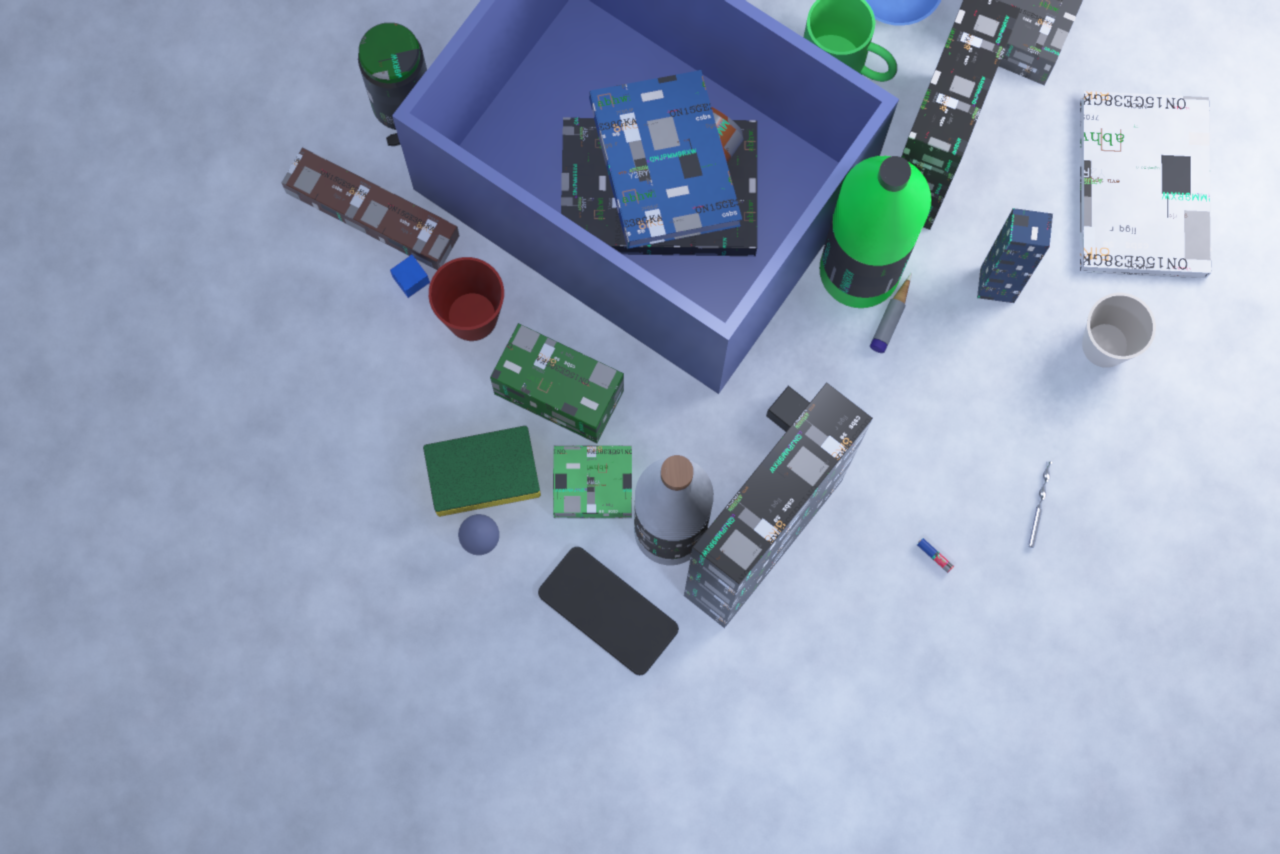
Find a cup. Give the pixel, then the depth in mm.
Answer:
(1118,330), 2305 mm

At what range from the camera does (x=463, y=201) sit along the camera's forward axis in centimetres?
224.7

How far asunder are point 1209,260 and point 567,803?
889mm

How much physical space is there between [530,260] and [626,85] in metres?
0.212

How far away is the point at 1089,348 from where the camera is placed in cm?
226.0

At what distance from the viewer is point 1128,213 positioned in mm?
2316

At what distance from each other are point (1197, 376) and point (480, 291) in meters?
0.769

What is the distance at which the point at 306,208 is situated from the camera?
2.333 meters

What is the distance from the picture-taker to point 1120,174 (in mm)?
2326

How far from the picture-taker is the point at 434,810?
219.1 centimetres

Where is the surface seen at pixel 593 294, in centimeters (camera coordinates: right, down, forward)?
(-4.8, -13.8, 224.9)

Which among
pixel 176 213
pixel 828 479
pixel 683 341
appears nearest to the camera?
pixel 828 479

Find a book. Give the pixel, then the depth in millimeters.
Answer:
[664, 159], 2210 millimeters

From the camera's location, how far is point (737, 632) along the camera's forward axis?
2233 mm

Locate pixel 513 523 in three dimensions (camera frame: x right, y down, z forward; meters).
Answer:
(-0.132, 0.101, 2.257)

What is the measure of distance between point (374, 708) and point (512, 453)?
0.297 m

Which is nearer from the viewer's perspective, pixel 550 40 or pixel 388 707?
pixel 388 707

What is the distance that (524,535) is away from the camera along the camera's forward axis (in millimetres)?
2255

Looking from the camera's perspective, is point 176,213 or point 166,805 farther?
point 176,213
